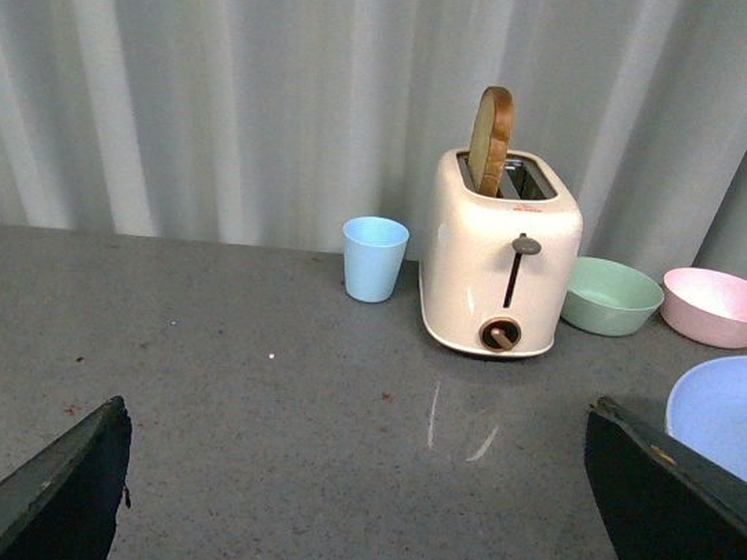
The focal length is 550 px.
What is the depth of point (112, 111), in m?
0.69
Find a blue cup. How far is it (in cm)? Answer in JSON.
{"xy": [375, 265], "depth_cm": 62.5}
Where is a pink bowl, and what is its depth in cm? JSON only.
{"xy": [714, 322], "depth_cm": 59.2}
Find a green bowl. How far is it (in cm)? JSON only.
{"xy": [629, 290], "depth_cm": 66.0}
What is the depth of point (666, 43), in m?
0.60
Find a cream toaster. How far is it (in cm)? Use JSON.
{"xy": [500, 253], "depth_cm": 49.4}
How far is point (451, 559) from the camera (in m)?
0.38
